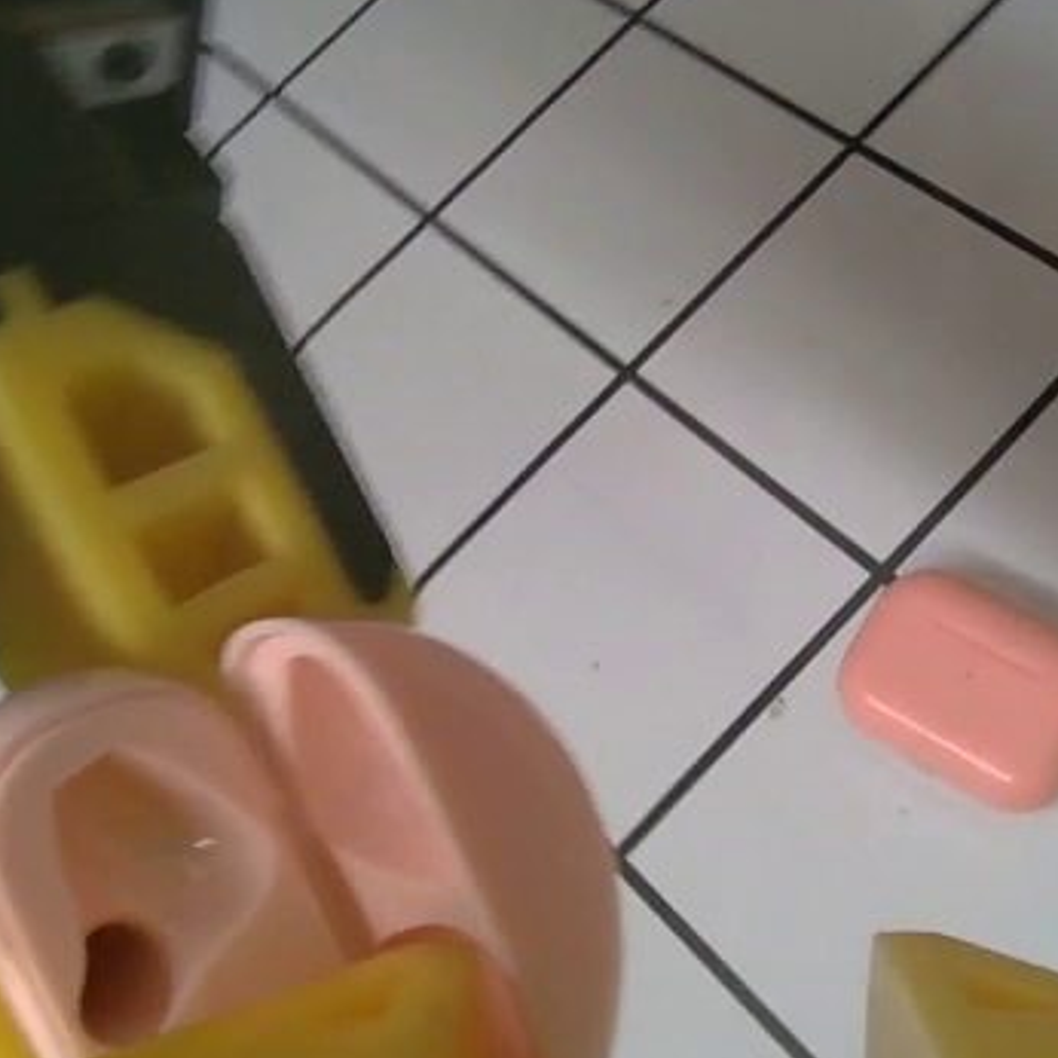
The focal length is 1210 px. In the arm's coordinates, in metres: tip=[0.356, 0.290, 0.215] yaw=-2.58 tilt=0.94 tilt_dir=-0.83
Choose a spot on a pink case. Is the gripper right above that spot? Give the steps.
Pink case: at (958, 680)
Where the gripper would land: (674, 1002)
Gap right in the image ≈ 0.025 m
Gap up in the image ≈ 0.087 m
Image right, in the arm's axes = (cos(yaw), sin(yaw)) = (cos(-2.58), sin(-2.58)) = (-0.846, -0.533)
Image up, in the arm's axes = (-sin(yaw), cos(yaw)) = (0.533, -0.846)
Move = gap right × image right + gap up × image up = 0.025 × (-0.846, -0.533) + 0.087 × (0.533, -0.846) = (0.025, -0.087) m
Target = tip + move = (0.356, 0.290) + (0.025, -0.087) = (0.381, 0.203) m
Length of the move = √(0.025² + (-0.087)²) = 0.091 m
Lined up (within 0.02 m)? 0.091 ≥ 0.02, so no
